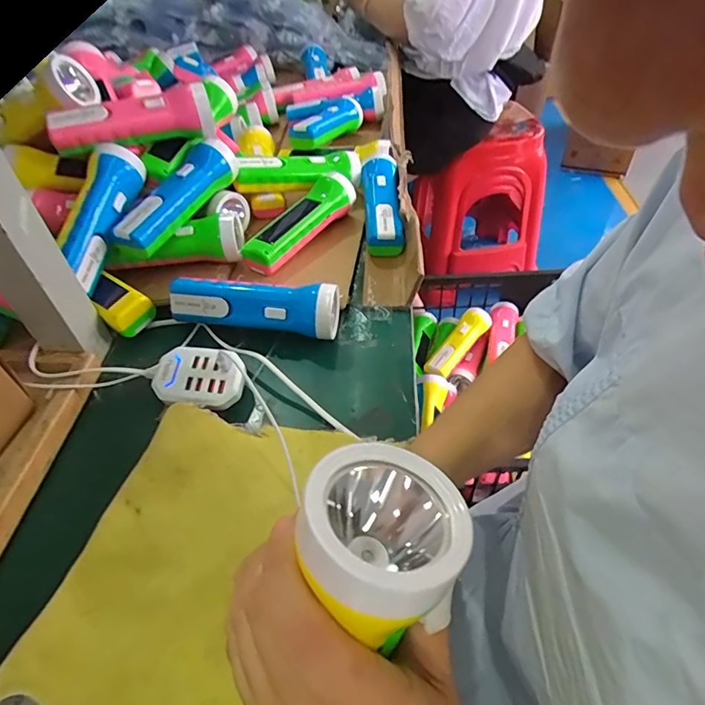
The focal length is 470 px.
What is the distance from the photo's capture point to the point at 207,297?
447 millimetres

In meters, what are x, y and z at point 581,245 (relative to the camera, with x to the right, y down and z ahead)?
(0.991, -0.466, 2.051)

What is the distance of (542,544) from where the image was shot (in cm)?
24.4

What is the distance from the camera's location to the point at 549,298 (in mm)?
368

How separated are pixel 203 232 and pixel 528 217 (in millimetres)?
1161

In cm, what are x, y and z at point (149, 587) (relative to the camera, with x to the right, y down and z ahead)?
(-13.1, 15.1, 30.4)

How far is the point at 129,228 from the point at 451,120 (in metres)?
1.144

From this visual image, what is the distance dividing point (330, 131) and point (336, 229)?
7.98 inches

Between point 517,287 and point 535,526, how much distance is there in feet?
2.309

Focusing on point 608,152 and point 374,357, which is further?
point 608,152

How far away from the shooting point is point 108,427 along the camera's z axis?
16.00 inches

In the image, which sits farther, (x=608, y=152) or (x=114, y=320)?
(x=608, y=152)

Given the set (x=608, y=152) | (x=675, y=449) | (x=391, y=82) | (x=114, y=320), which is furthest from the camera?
(x=608, y=152)

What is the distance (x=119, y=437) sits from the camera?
401 millimetres

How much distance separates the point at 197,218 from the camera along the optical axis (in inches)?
20.29

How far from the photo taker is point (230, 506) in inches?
13.81

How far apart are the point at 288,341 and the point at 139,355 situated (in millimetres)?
163

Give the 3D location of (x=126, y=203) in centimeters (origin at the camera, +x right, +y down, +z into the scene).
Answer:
(-23.4, -15.4, 48.9)

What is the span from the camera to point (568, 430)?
0.786 feet

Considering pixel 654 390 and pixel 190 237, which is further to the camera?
pixel 190 237

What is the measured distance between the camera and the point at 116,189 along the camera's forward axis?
0.472 metres

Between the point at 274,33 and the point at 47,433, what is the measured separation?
0.903 metres

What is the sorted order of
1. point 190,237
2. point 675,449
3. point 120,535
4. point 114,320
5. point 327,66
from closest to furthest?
point 675,449, point 120,535, point 114,320, point 190,237, point 327,66
